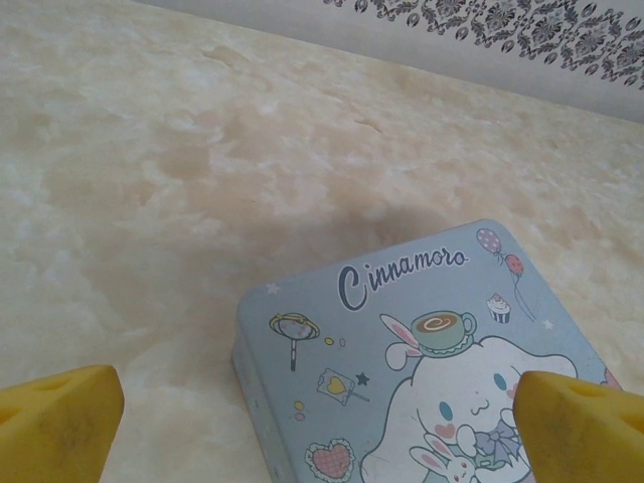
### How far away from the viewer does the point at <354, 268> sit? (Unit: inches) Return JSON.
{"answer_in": 7.9}

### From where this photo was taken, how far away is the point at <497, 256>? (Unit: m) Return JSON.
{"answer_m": 0.229}

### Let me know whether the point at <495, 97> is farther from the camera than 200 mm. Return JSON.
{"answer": true}

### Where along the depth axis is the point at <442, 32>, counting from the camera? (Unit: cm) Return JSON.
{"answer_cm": 44.0}

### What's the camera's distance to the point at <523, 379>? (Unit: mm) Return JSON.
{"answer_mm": 92}

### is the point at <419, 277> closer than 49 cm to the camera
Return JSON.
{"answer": true}

